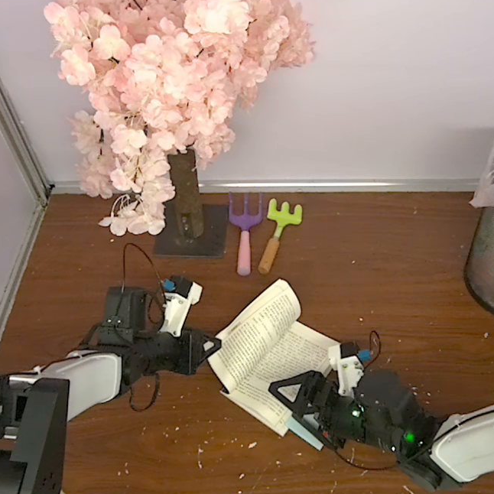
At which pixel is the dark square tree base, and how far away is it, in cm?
(211, 242), 114.6 cm
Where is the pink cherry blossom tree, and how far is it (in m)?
(160, 31), 0.688 m
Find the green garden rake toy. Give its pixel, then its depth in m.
(281, 216), 1.176 m
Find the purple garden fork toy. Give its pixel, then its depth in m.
(245, 222), 1.169 m
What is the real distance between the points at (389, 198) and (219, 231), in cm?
37.9
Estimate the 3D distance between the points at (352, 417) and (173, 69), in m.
0.511
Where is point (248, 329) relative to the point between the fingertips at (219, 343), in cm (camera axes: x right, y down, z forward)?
4.7, -2.3, 0.2
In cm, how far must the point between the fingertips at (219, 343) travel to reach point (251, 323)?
6.4
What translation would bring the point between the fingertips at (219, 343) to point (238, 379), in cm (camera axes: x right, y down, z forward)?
3.2, 5.4, -2.3
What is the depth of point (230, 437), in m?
0.881
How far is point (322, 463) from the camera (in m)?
0.860
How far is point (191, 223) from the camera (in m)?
1.108
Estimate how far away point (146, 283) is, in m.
0.838
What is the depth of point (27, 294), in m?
1.083
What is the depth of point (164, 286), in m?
0.848
